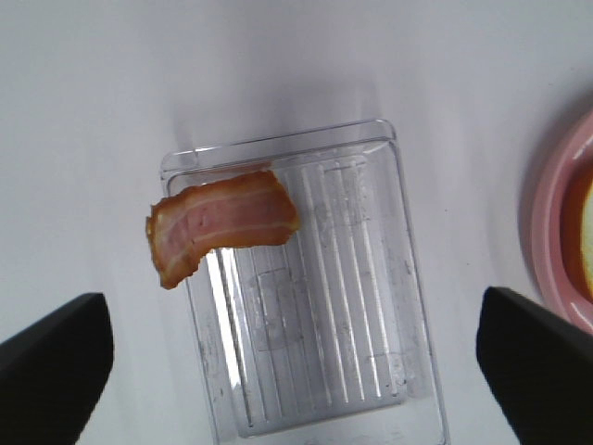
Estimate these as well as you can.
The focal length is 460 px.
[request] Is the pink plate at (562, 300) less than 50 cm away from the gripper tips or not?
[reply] yes
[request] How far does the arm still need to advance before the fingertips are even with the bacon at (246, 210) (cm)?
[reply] 17
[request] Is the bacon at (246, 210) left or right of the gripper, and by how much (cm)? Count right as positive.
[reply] -3
